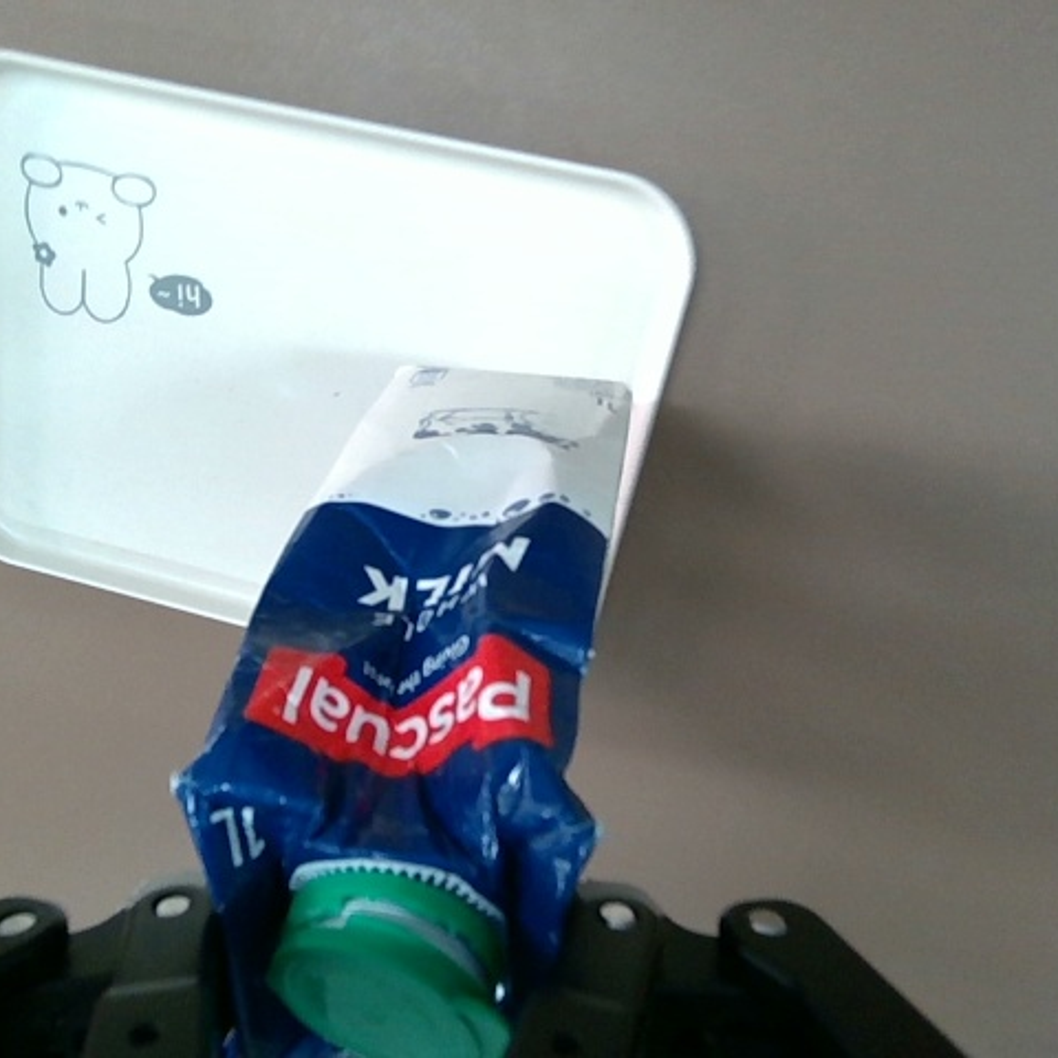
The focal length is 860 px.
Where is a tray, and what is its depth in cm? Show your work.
Pixel: (195, 276)
Endpoints: (230, 619), (330, 118)
Span in the image = √((330 - 230)² + (619 - 118)²) = 511 px
Actual span ≈ 22.5 cm
Depth = focal length × actual span / span in the image = 860 × 22.5 / 511 = 37.9 cm
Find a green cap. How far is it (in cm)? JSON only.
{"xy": [391, 964], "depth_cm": 11.3}
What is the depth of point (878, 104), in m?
0.297
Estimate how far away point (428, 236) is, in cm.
33.7
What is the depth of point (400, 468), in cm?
19.5
